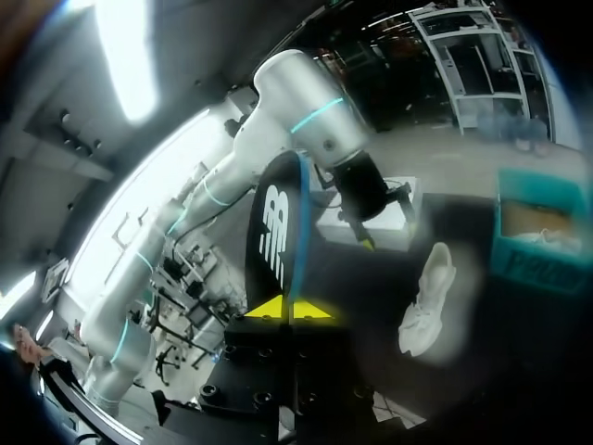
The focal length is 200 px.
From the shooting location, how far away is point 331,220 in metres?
0.771

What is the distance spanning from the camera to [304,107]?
0.746ft

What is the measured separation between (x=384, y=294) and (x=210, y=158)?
4.682 metres

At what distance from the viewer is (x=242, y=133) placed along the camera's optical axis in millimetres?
290

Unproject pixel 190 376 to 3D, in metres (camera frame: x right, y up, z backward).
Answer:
(-1.237, -1.877, -1.636)

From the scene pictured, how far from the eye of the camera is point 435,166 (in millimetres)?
1755

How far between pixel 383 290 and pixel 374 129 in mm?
3813

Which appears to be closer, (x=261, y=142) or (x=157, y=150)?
(x=261, y=142)

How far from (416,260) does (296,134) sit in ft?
1.707

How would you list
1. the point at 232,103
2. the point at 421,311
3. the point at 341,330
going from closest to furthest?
1. the point at 341,330
2. the point at 421,311
3. the point at 232,103

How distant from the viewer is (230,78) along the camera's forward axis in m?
3.879

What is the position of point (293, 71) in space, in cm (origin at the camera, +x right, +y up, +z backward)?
(0.4, 20.5, -20.3)

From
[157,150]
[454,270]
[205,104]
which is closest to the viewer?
[454,270]

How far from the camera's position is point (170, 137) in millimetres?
3658

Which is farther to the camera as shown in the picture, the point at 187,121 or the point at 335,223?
the point at 187,121

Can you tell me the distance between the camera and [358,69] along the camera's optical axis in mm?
3065

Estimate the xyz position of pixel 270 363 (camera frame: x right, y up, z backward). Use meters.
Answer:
(-0.008, -0.054, -0.063)

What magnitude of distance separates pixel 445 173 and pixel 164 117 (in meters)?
5.454

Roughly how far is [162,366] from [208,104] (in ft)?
18.288

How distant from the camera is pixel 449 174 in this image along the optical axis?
5.030ft

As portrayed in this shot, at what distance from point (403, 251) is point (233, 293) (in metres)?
2.091

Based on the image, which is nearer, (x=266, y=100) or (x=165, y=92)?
(x=266, y=100)

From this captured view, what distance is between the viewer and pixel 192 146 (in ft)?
13.100
